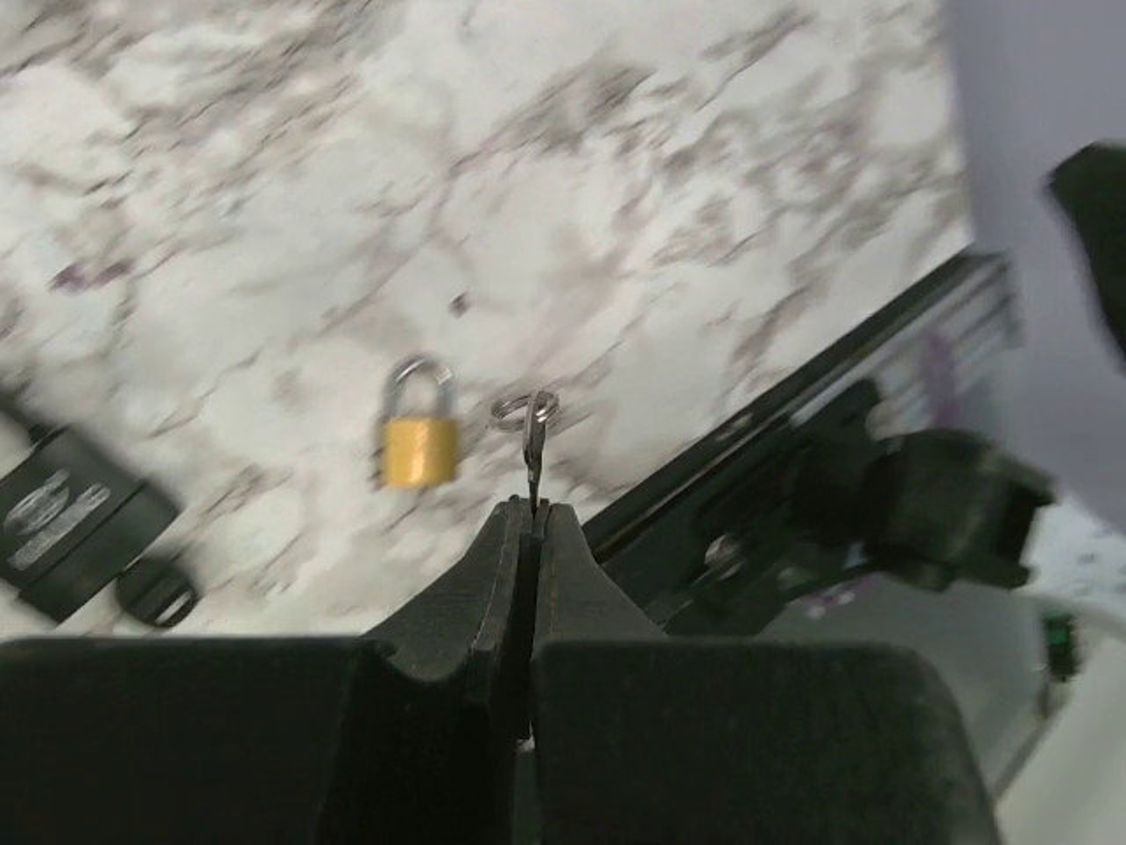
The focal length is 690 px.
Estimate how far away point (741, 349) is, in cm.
43.9
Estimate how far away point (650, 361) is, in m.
0.40
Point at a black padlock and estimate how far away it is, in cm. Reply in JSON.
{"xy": [80, 527], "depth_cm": 23.2}
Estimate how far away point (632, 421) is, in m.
0.40
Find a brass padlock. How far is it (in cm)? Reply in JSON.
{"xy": [419, 444], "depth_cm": 31.2}
